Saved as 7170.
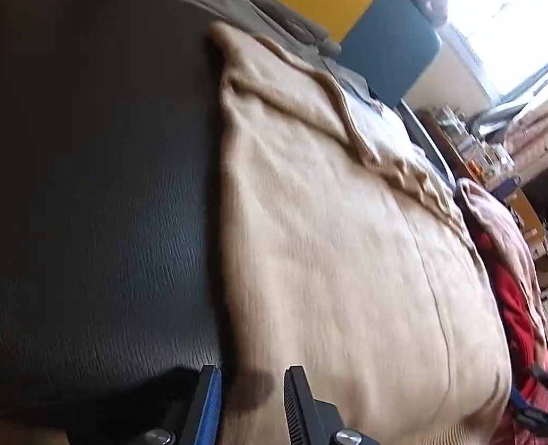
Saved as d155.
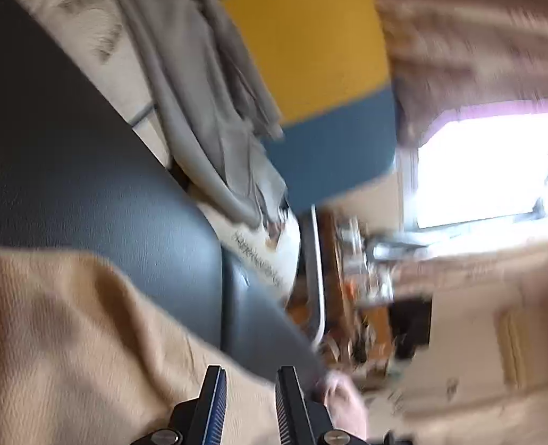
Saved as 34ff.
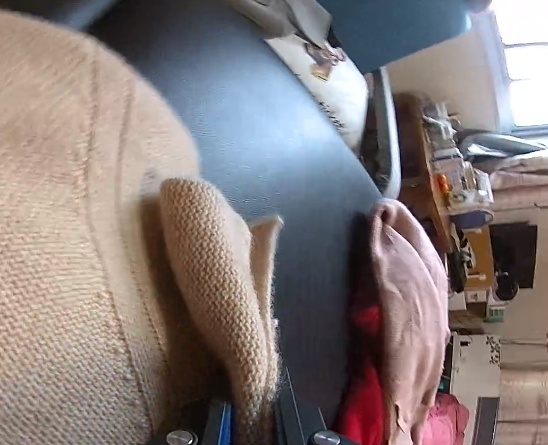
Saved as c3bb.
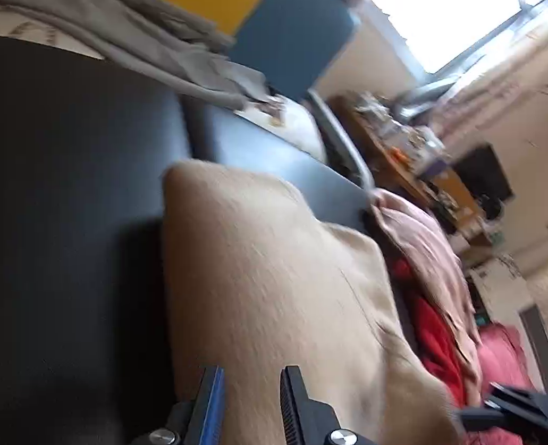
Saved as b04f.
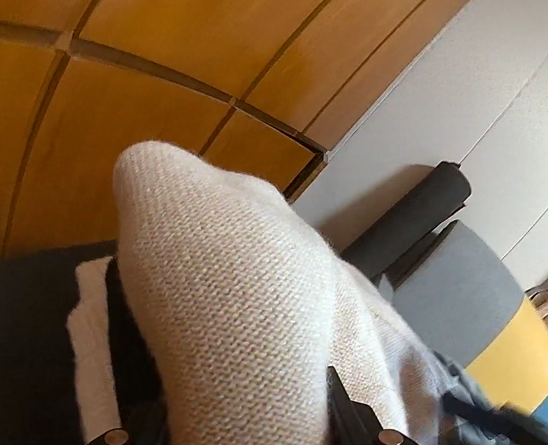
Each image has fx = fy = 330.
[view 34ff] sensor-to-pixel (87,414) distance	0.077 m
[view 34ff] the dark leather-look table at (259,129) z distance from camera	0.294 m
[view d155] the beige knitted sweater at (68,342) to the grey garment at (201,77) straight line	0.487 m
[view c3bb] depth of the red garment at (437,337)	0.478 m
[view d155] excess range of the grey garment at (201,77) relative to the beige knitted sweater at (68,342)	0.389 m
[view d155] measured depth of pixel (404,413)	2.664 m
